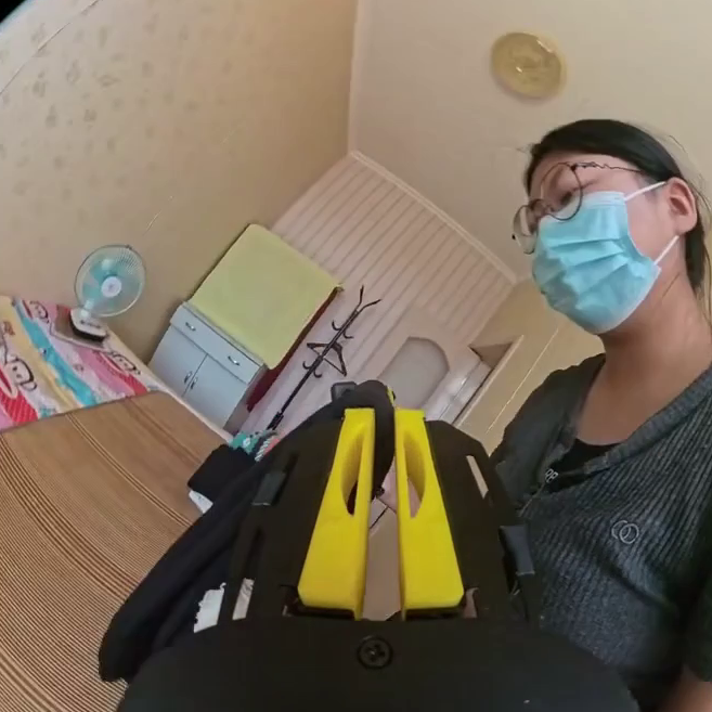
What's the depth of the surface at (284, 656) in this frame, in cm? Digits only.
3.7
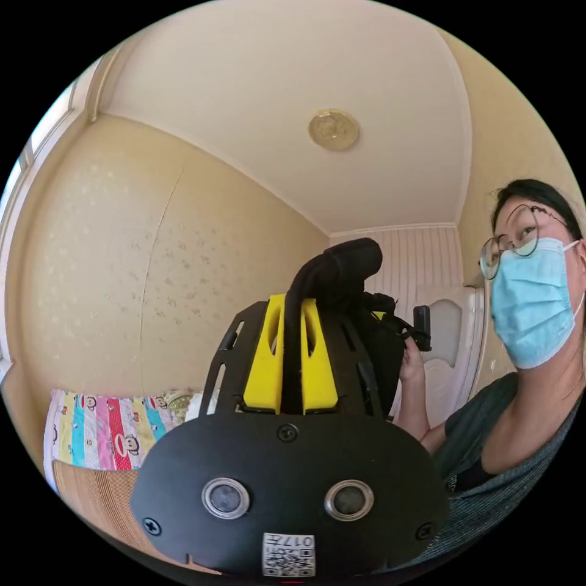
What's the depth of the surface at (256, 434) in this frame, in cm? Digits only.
4.6
